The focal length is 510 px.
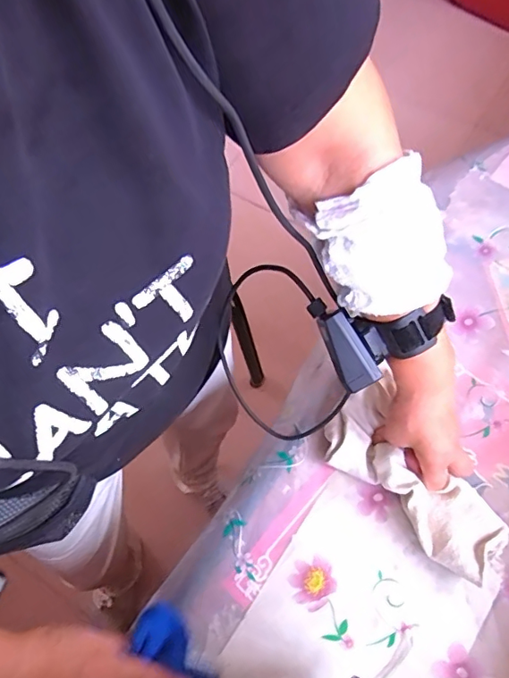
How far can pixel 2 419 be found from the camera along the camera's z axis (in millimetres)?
234

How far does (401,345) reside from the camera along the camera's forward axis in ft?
1.319

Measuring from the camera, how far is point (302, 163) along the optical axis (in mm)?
346

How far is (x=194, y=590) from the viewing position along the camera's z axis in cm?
47.5

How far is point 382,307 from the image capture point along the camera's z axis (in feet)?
1.277

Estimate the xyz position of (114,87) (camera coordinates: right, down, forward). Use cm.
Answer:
(-5.4, -9.5, 21.1)

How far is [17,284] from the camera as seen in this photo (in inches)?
8.23

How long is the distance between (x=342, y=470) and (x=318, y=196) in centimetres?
28.0

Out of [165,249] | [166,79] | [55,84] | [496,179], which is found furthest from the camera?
[496,179]

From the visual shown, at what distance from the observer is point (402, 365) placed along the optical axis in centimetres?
41.7

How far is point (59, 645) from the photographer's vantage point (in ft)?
1.333

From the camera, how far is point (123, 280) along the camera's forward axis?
25.7cm

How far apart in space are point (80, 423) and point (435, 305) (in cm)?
27.3

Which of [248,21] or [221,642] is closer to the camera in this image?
[248,21]

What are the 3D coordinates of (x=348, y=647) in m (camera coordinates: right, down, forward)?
(0.087, 0.287, 0.433)

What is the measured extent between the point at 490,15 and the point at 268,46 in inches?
82.20

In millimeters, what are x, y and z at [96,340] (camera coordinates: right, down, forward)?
(-80, 3, 259)

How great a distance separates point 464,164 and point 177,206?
1.911ft

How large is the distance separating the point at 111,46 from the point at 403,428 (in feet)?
1.188

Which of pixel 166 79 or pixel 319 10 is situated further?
pixel 319 10

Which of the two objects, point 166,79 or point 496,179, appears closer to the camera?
point 166,79

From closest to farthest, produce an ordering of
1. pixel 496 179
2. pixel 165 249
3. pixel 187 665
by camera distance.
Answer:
pixel 165 249 → pixel 187 665 → pixel 496 179

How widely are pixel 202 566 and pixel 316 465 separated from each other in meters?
0.157
